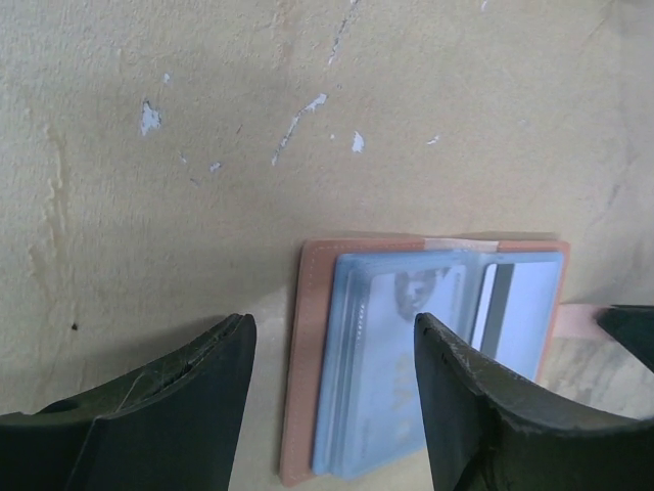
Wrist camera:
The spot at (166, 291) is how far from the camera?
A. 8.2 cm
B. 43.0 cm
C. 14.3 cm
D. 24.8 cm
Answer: C
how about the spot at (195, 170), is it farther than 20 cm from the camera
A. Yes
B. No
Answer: B
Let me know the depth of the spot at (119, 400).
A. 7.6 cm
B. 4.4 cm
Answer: A
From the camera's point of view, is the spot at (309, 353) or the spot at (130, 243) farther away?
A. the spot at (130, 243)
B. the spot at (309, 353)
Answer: B
